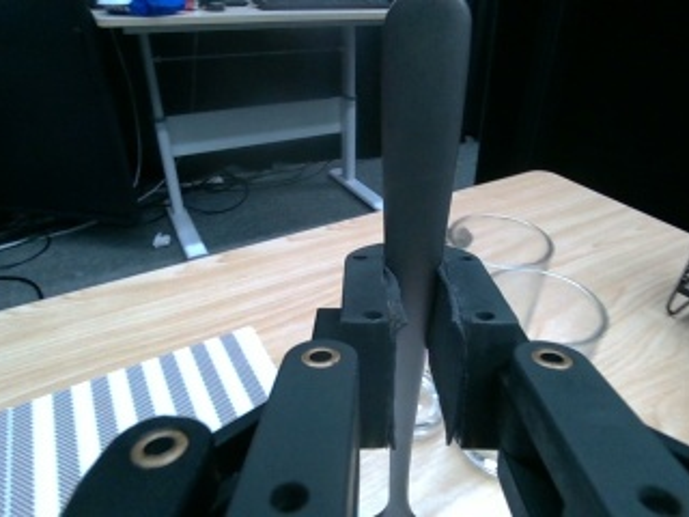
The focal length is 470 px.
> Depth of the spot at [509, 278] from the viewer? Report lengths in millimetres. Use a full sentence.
The distance between the lens and the spot at [509, 278] is 254 millimetres.
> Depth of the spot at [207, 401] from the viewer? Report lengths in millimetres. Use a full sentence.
The distance between the lens and the spot at [207, 401] is 314 millimetres.
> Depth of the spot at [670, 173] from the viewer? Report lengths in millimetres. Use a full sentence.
The distance between the lens and the spot at [670, 173] is 1160 millimetres.
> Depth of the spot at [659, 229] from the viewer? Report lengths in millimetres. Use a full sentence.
The distance between the lens and the spot at [659, 229] is 512 millimetres.
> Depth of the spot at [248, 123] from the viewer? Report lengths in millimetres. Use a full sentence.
The distance between the lens and the spot at [248, 123] is 1795 millimetres.
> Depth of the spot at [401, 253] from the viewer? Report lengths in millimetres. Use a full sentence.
The distance between the lens and the spot at [401, 253] is 94 millimetres.
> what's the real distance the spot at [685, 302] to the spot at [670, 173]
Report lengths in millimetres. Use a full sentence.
The straight-line distance between the spot at [685, 302] and the spot at [670, 173] is 982 millimetres.
